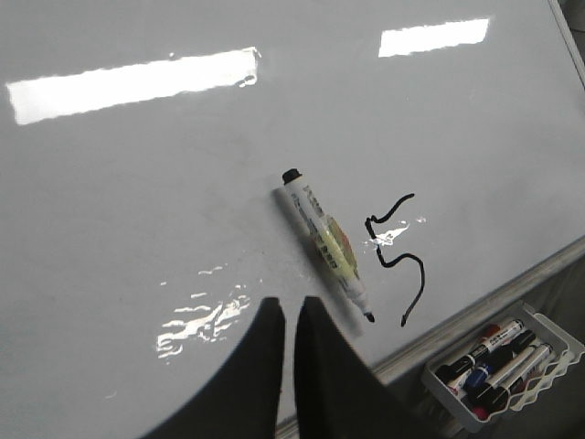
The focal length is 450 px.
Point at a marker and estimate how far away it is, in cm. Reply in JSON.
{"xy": [332, 241], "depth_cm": 32.4}
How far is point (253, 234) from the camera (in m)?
0.319
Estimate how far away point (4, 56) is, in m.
0.266
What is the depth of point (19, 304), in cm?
24.6
